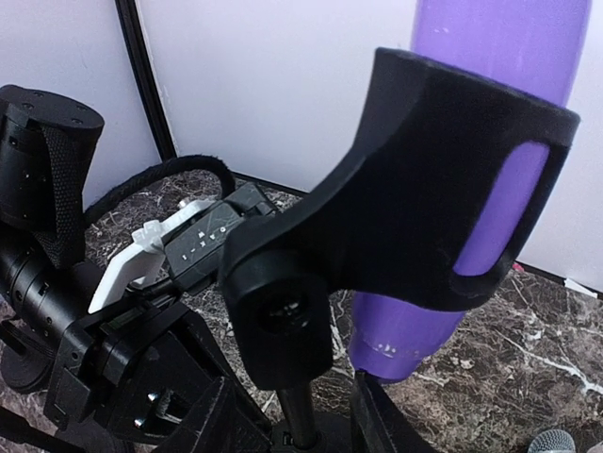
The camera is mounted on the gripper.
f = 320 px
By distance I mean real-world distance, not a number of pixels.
direct distance the point at (203, 145)–the point at (348, 65):
36.6 centimeters
the point at (289, 47) depth (from camera):
40.7 centimeters
measured depth of the point at (17, 208):
11.5 centimeters
viewer distance to the point at (348, 65):
38.2 centimeters
the point at (272, 413) distance from viewpoint:
28.2 centimeters
